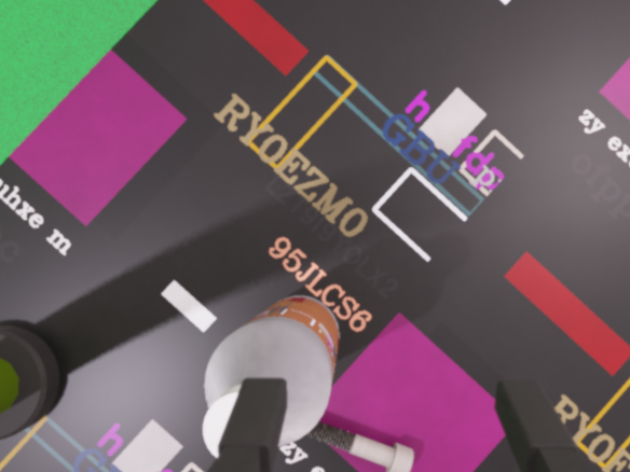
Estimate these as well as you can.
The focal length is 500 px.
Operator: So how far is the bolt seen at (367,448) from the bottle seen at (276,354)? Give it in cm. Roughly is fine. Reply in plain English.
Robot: Taking depth into account, the bolt seen at (367,448) and the bottle seen at (276,354) are 20 cm apart.
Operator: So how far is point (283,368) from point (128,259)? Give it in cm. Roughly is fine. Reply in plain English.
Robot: Taking depth into account, point (283,368) and point (128,259) are 25 cm apart.
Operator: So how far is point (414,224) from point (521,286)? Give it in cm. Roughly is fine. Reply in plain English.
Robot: Taking depth into account, point (414,224) and point (521,286) are 11 cm apart.
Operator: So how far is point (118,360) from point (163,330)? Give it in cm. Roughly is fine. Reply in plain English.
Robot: Taking depth into account, point (118,360) and point (163,330) are 5 cm apart.
